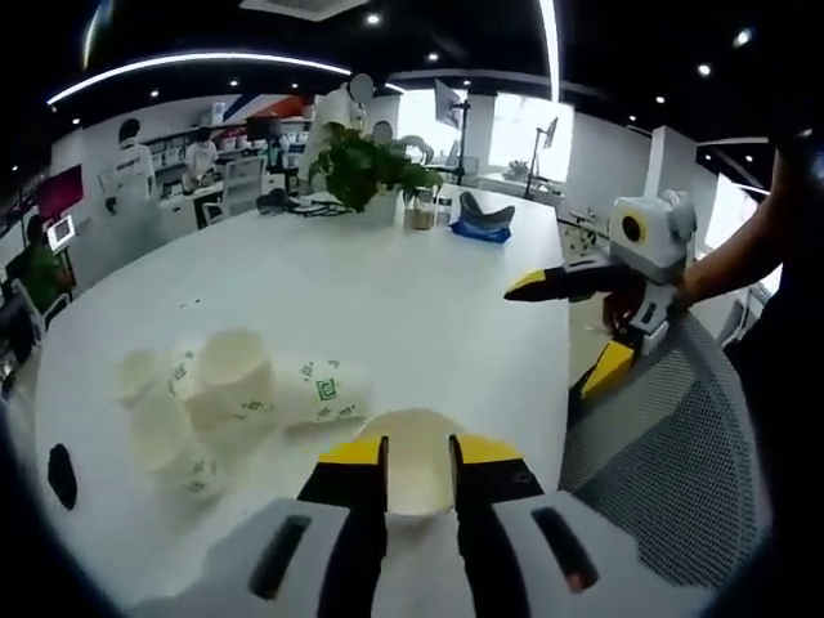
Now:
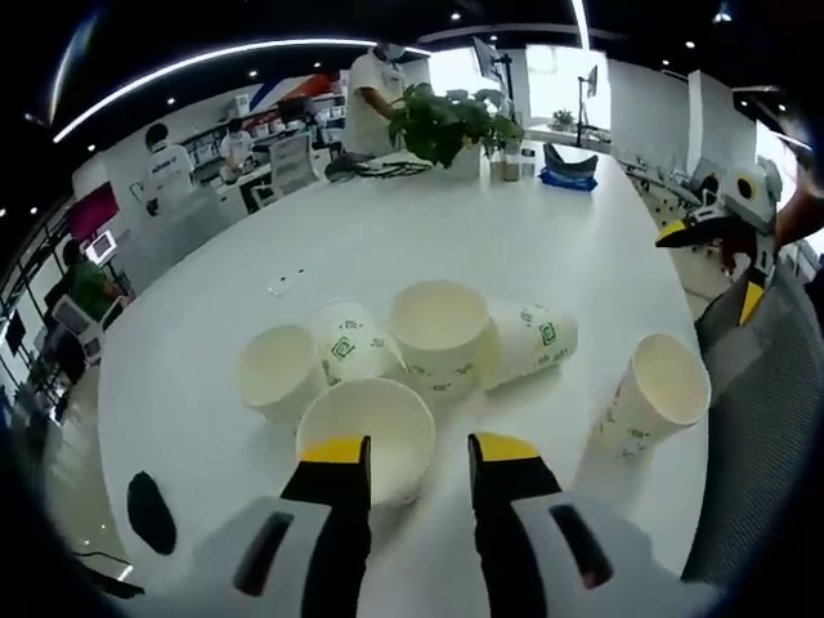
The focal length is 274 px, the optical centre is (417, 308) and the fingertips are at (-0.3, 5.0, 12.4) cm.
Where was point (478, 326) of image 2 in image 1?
[249, 372]
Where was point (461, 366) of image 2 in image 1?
[247, 403]
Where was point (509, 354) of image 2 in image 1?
[288, 401]
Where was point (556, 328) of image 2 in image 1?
[337, 386]
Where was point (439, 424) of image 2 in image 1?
[242, 447]
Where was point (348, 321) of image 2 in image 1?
[188, 351]
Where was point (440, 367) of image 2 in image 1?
[233, 400]
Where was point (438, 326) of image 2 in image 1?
[228, 366]
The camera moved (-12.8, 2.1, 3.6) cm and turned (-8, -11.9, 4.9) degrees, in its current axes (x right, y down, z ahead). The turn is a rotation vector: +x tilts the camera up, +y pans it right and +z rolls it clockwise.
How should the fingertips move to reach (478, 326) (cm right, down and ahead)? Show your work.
In image 1: (249, 372)
Lens distortion: too large to triangulate
Depth by eye ≈ 17.6 cm
Right of the camera = (x - centre x) · depth / focal length = (478 - 417) · 17.6 / 274 = 3.9 cm
Down from the camera = (y - centre y) · depth / focal length = (326 - 308) · 17.6 / 274 = 1.2 cm
Offset = (right, down, depth) - fingertips = (3.9, 1.2, 17.6) - (-0.3, 5.0, 12.4) = (4.2, -3.8, 5.2) cm
Between the fingers? no
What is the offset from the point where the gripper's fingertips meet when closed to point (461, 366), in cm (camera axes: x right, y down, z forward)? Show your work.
In image 1: (247, 403)
Lens distortion: too large to triangulate
Depth by eye ≈ 18.3 cm
Right of the camera = (x - centre x) · depth / focal length = (461 - 417) · 18.3 / 274 = 2.9 cm
Down from the camera = (y - centre y) · depth / focal length = (366 - 308) · 18.3 / 274 = 3.9 cm
Offset = (right, down, depth) - fingertips = (2.9, 3.9, 18.3) - (-0.3, 5.0, 12.4) = (3.2, -1.1, 5.9) cm
Between the fingers? no
